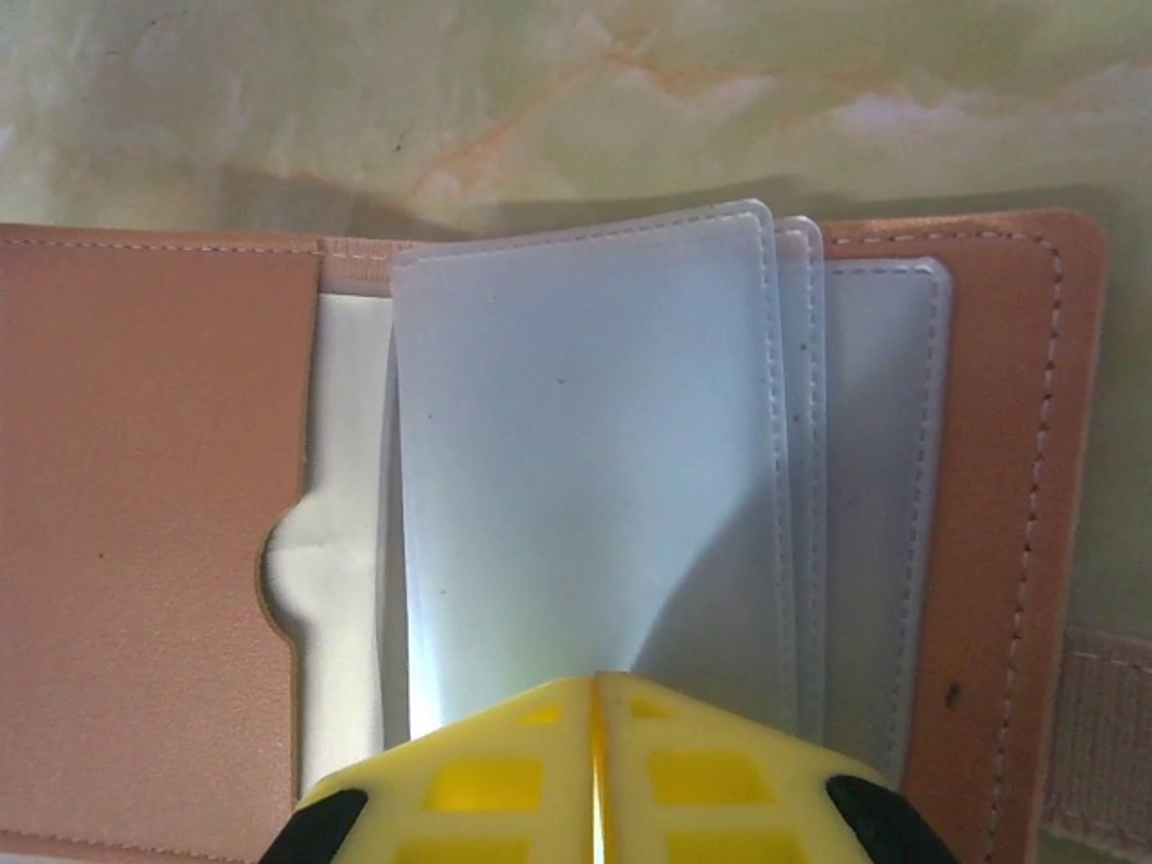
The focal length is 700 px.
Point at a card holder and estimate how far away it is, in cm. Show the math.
Pixel: (594, 445)
Edge pixels: (583, 231), (603, 666)
Span in the image = √((603 - 583)² + (666 - 231)²) = 435 px
Physical span ≈ 5.7 cm
Distance from the camera = focal length · physical span / span in the image = 700 · 5.7 / 435 = 9.2 cm
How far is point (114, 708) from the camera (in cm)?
11.2
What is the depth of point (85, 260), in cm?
10.8
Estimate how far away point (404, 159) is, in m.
0.12
